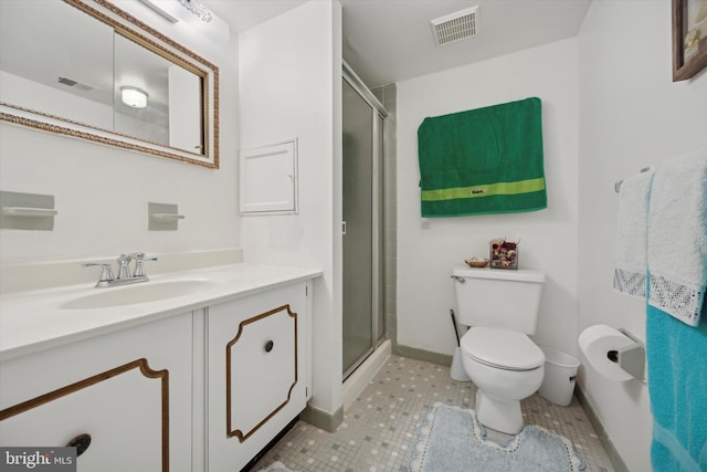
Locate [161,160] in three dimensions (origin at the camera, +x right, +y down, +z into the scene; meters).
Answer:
(-0.89, -0.35, 1.27)

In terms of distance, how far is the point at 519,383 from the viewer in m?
1.18

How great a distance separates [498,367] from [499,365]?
14 mm

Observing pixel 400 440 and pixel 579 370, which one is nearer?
pixel 400 440

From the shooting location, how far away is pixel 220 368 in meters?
0.89

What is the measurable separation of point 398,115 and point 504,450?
6.94 ft

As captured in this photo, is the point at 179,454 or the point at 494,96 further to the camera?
the point at 494,96

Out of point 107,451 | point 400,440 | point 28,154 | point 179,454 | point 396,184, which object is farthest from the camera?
point 396,184

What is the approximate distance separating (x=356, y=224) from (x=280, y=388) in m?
1.01

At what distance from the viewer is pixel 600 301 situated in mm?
1299

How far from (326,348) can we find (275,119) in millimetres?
1216

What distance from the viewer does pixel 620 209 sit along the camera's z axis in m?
0.85

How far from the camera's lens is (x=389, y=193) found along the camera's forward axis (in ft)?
7.10

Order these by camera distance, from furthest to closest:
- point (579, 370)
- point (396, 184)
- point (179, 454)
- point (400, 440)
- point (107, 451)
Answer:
point (396, 184), point (579, 370), point (400, 440), point (179, 454), point (107, 451)

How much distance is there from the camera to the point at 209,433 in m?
0.86

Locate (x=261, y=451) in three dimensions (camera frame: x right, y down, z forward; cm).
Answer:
(-39, 90, 114)

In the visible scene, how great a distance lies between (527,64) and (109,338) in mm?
2421

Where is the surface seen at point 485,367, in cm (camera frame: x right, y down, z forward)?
(60, 60, 124)

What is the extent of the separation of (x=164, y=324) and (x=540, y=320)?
78.5 inches

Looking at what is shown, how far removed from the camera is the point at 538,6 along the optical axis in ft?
4.61

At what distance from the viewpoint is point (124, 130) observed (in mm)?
1135

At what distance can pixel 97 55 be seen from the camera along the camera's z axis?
1.08m
